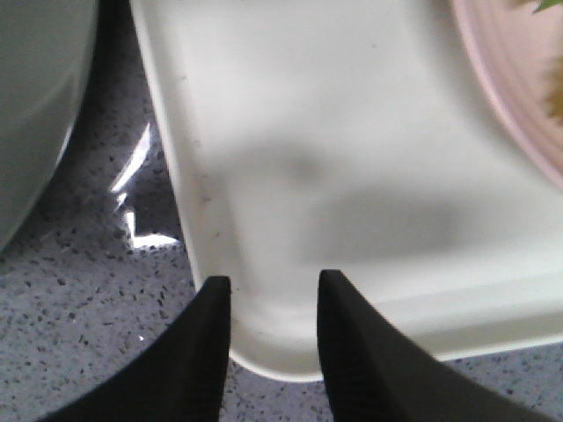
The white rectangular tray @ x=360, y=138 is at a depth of 14.1 cm.
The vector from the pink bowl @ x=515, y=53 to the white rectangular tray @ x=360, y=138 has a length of 5.3 cm.
